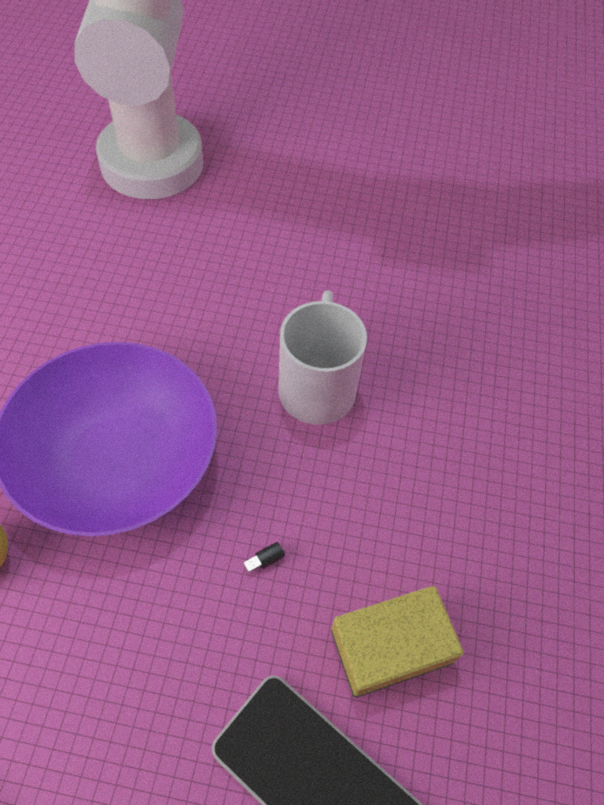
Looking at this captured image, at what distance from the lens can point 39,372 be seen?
655 mm

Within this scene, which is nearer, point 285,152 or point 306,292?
point 306,292

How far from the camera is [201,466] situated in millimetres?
622

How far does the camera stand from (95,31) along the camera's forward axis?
2.215ft

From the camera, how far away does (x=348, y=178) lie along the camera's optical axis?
872 mm

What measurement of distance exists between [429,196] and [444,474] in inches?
14.25

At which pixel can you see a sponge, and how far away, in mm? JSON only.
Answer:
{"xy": [395, 641], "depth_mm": 558}

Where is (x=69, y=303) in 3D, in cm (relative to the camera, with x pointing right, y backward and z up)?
(-24.0, -75.6, 10.2)

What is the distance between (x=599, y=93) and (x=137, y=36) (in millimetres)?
632

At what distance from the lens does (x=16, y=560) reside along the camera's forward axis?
614mm

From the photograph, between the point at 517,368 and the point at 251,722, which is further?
the point at 517,368

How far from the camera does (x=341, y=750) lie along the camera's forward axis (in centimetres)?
54.1

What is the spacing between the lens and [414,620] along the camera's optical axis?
0.566 meters

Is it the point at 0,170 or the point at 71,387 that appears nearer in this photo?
the point at 71,387

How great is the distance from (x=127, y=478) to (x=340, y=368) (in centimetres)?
21.5

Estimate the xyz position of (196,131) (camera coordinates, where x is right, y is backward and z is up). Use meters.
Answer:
(-0.123, -0.852, 0.316)

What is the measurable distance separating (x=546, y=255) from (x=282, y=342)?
0.366 metres

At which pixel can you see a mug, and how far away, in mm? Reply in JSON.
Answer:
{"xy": [320, 347], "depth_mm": 711}

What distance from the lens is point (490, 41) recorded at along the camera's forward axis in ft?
3.379
